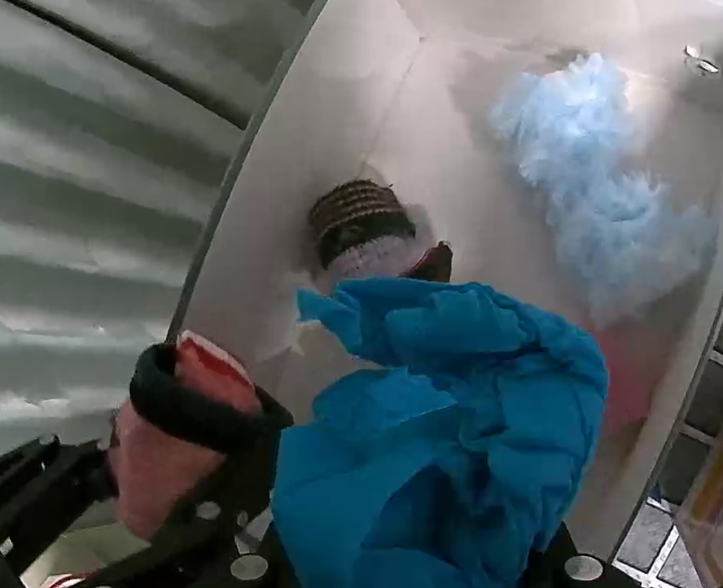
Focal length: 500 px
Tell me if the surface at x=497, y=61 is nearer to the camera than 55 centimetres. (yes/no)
yes

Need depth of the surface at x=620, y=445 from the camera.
around 19.8 centimetres

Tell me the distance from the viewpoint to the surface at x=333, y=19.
around 22.4 centimetres

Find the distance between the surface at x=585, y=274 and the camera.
around 19.3 centimetres

